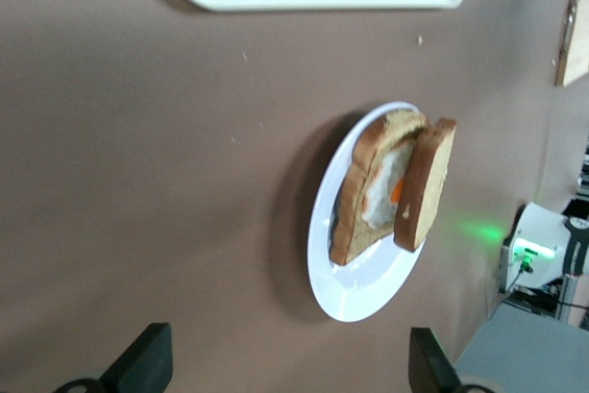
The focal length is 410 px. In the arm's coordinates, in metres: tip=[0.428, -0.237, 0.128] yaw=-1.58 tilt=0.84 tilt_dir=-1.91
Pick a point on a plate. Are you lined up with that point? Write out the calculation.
Plate: pixel (357, 293)
Spot straight below the gripper: (143, 250)
Gap right in the picture ≈ 0.196 m
Gap up in the picture ≈ -0.114 m
Picture right, in the arm's axes = (cos(yaw), sin(yaw)) = (cos(-1.58), sin(-1.58)) = (-0.009, -1.000)
Picture up, in the arm's axes = (-sin(yaw), cos(yaw)) = (1.000, -0.009)
Move = gap right × picture right + gap up × picture up = 0.196 × (-0.009, -1.000) + (-0.114) × (1.000, -0.009) = (-0.116, -0.195) m
New position = tip + move = (0.428, -0.237) + (-0.116, -0.195) = (0.312, -0.432) m
Distance to move = √((-0.116)² + (-0.195)²) = 0.227 m
Lined up (within 0.02 m)? 0.227 ≥ 0.02, so no
